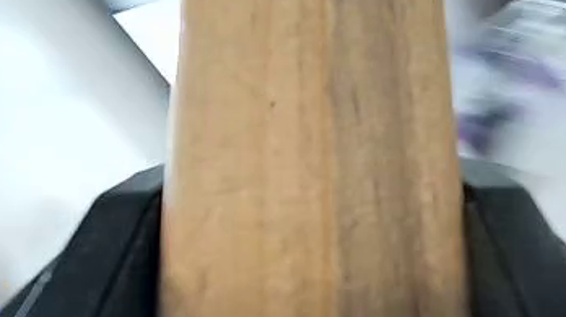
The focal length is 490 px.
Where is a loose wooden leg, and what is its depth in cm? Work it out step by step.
Location: (308, 41)
Edge pixels: (173, 107), (451, 107)
Span in the image = 451 − 173 = 278 px
True span ≈ 4.2 cm
Distance from the camera = focal length × true span / span in the image = 490 × 4.2 / 278 = 7.4 cm
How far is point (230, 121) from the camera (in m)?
0.072
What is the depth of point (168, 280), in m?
0.067
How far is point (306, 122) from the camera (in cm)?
7.2
